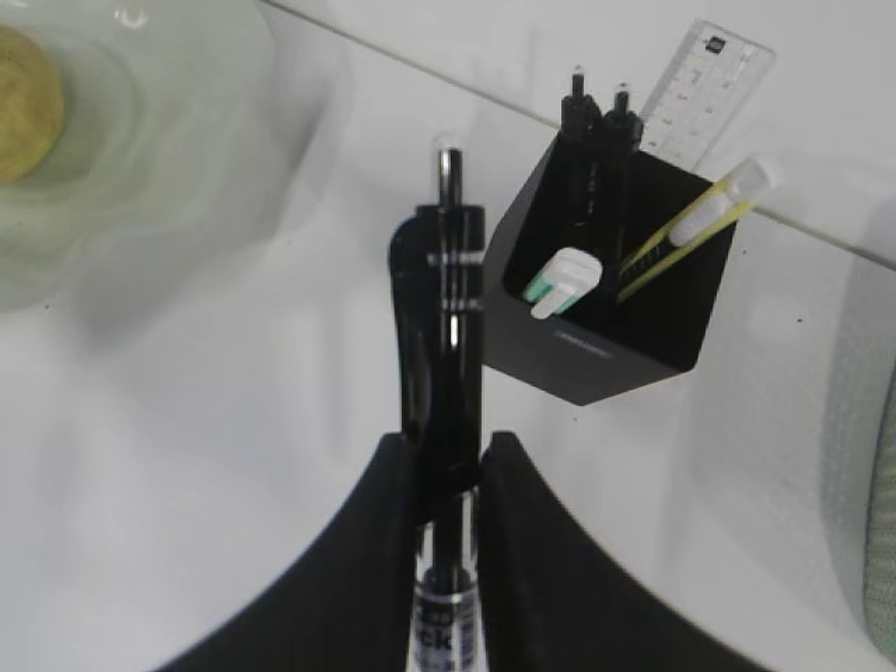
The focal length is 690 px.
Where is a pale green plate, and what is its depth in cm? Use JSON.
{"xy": [170, 126], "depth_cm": 33.2}
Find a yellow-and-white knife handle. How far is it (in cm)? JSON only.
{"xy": [696, 223], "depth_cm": 25.6}
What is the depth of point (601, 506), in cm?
32.5
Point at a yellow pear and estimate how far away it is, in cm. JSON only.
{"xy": [25, 125], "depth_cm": 28.6}
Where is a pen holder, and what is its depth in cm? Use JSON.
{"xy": [602, 300], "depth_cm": 24.3}
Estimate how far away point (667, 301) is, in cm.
27.9
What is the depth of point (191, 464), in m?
0.301
